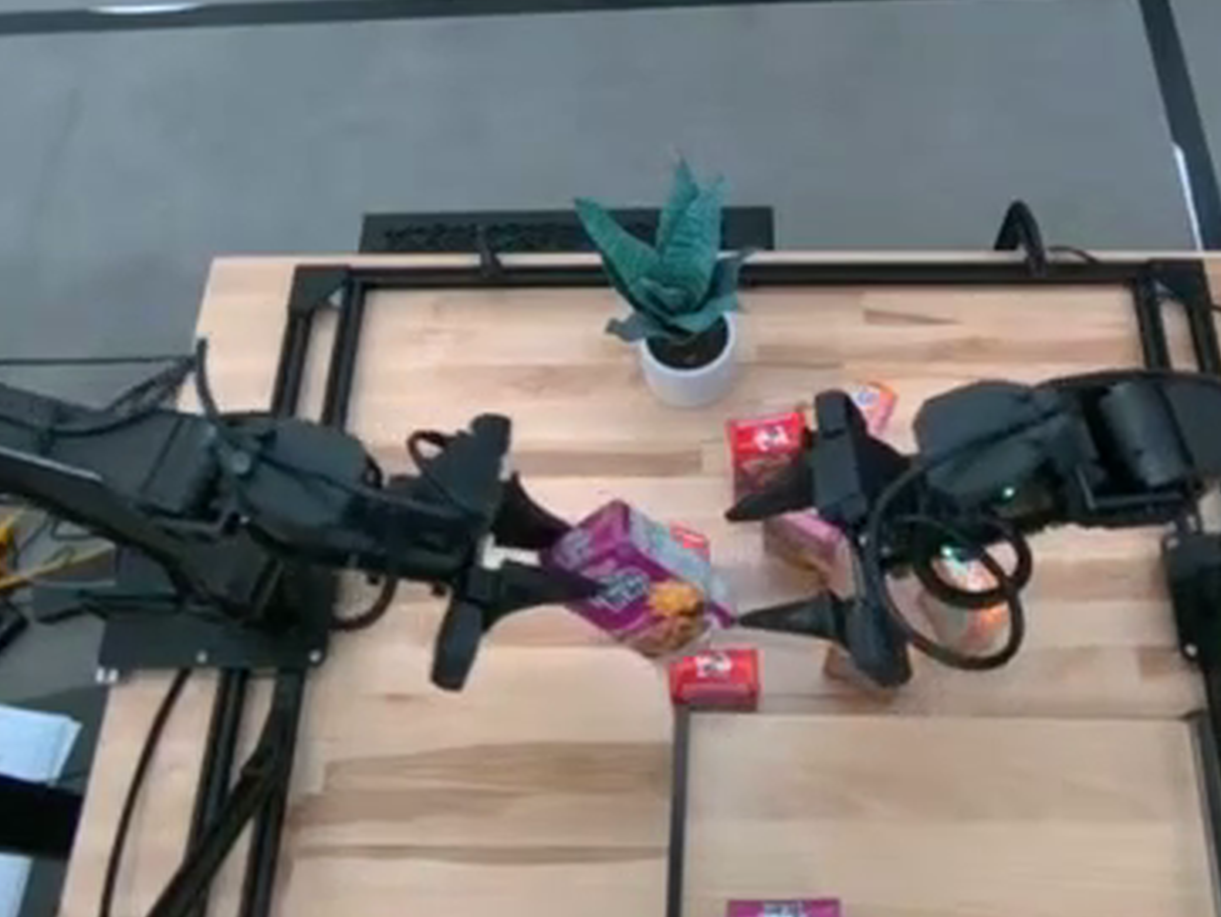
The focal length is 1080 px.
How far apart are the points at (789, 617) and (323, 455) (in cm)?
28.0
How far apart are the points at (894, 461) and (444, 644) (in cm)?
28.2
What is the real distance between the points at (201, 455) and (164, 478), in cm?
2.4
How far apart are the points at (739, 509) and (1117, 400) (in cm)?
24.3
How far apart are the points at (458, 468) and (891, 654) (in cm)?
27.2
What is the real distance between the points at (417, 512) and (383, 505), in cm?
2.8
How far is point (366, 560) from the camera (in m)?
0.666
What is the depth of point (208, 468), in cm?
64.0
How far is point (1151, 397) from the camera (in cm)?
59.5
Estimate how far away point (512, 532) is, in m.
0.731
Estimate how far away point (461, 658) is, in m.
0.628
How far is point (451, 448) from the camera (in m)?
0.656
